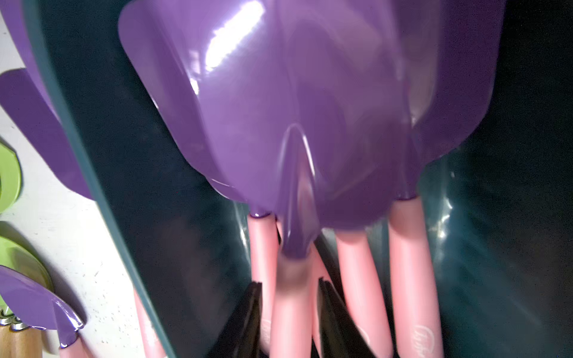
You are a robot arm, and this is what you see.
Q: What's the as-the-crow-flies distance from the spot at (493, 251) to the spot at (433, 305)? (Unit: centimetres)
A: 3.8 centimetres
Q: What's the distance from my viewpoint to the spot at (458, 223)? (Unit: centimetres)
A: 11.3 centimetres
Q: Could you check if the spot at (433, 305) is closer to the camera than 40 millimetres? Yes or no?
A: No
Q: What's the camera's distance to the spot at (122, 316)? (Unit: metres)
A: 0.208 metres
